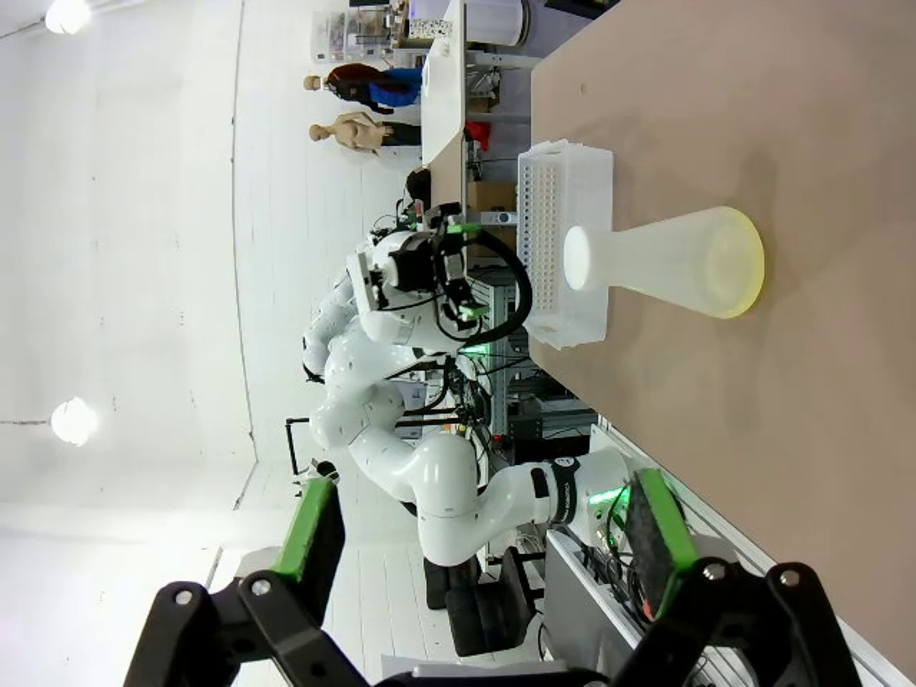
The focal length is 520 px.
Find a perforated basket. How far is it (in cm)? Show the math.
Location: (577, 203)
Opposite edges: (562, 347), (566, 141)
Span in the image = √((566 − 562)² + (347 − 141)²) = 206 px
Real span ≈ 28.0 cm
Distance from the camera = focal length × real span ÷ span in the image = 520 × 28.0 ÷ 206 = 70.7 cm
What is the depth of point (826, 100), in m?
0.299
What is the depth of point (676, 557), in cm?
9.7
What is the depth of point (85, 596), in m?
2.842
